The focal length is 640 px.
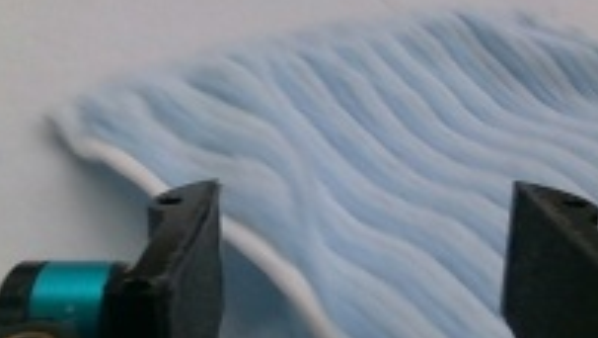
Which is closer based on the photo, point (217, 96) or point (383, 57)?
point (217, 96)

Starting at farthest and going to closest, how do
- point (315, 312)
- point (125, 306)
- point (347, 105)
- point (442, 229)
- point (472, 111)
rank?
1. point (472, 111)
2. point (347, 105)
3. point (442, 229)
4. point (315, 312)
5. point (125, 306)

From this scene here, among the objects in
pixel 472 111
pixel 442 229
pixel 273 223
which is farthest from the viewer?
pixel 472 111

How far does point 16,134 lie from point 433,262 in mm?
121

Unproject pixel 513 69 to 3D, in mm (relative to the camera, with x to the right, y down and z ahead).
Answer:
(92, -42, 277)

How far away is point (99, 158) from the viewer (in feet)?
0.566

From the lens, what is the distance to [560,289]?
0.086 meters

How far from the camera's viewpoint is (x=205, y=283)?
0.295 ft

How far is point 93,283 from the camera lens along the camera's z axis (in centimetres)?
7.8

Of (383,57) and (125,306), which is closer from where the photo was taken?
(125,306)

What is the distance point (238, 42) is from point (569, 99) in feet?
0.488

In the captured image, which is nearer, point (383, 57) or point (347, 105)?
point (347, 105)

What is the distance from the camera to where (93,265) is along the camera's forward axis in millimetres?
80

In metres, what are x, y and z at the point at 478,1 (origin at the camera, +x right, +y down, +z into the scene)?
(0.093, -0.087, 0.338)

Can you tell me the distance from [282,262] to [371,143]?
0.071 metres

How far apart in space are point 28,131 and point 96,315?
113 mm

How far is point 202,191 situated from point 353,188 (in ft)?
0.352

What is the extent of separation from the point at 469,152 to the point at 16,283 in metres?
0.180

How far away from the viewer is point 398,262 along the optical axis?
18.3cm

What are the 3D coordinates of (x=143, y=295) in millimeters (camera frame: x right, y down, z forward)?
(-17, 14, 71)

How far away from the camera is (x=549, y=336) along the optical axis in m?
0.089

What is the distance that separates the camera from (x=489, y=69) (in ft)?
0.891

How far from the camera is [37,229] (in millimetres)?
155
